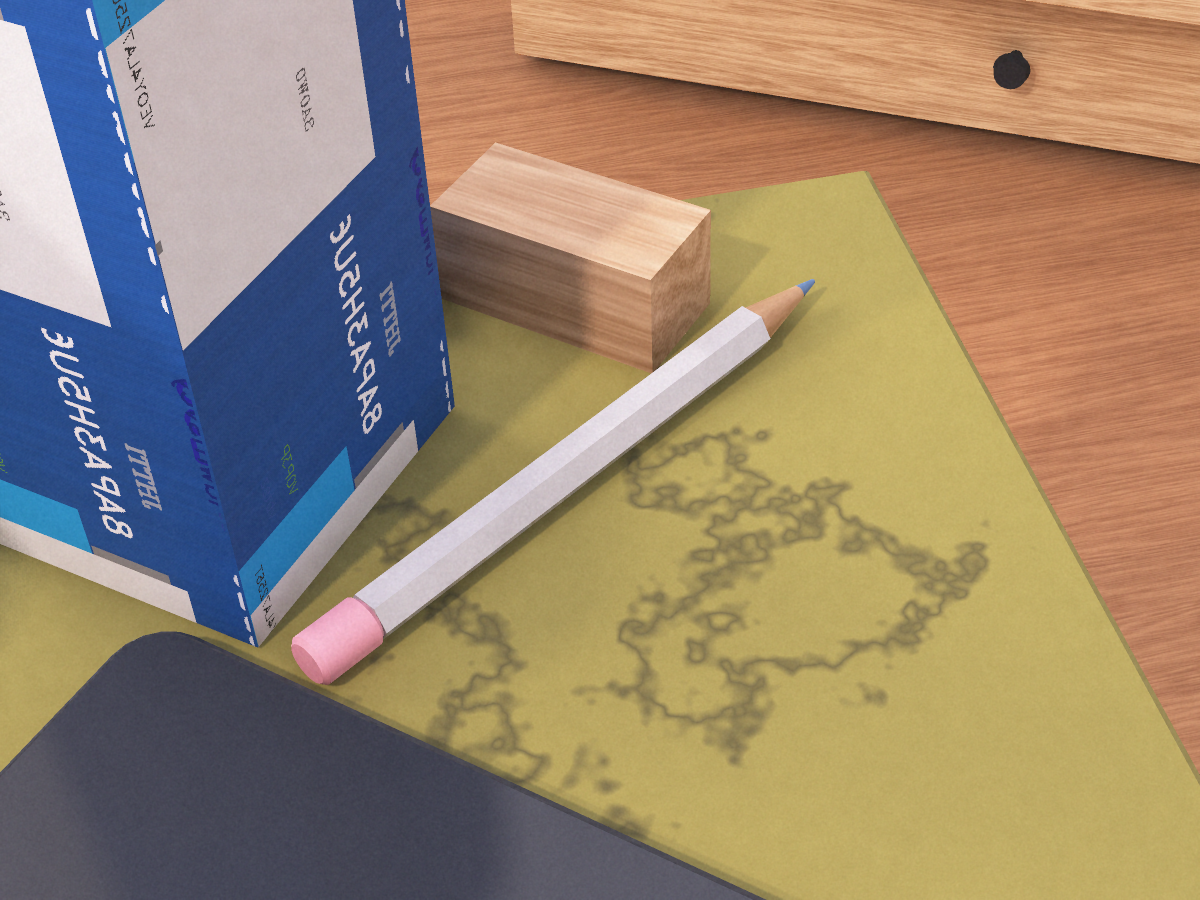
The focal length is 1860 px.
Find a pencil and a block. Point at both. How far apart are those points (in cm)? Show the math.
Pencil: pixel (534, 491), depth ≈ 36.0 cm
Block: pixel (573, 255), depth ≈ 38.6 cm
Difference across the image ≈ 4.9 cm
Depth difference = 38.6 - 36.0 = 2.6 cm
Distance = √(difference across the image² + depth difference²) = √(4.9² + 2.6²) = 5.5 cm
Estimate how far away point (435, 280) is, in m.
0.366
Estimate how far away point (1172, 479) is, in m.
1.205
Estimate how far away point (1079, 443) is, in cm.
123.2
